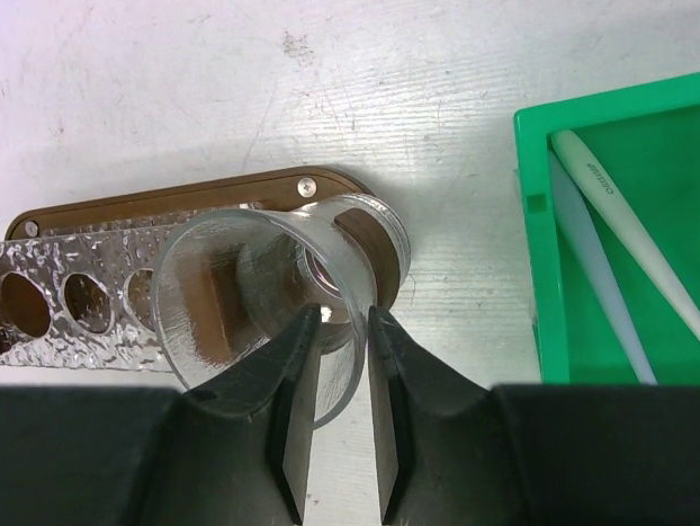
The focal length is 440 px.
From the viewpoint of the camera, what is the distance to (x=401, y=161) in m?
0.255

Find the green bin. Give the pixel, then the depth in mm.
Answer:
(528, 216), 169 mm

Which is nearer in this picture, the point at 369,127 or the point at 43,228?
the point at 369,127

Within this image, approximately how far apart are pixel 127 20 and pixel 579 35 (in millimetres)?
268

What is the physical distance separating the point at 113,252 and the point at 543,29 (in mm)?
239

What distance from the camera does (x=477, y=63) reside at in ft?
0.751

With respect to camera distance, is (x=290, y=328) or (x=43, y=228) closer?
(x=290, y=328)

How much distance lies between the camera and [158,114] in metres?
0.293

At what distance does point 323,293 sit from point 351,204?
47 millimetres

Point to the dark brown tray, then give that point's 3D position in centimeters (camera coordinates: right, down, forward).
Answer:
(162, 201), at (-11.8, -3.9, 27.9)

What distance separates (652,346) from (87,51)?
39.6cm

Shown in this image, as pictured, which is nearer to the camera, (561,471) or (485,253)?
(561,471)

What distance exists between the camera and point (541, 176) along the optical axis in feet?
0.534

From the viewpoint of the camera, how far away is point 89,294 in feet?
0.756

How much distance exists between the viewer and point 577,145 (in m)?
0.214

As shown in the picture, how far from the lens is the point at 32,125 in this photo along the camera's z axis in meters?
0.328

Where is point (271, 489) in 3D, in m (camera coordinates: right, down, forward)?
(-0.011, 0.033, 0.065)

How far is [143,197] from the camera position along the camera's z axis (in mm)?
282

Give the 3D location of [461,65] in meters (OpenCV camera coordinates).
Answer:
(0.059, -0.104, 0.231)
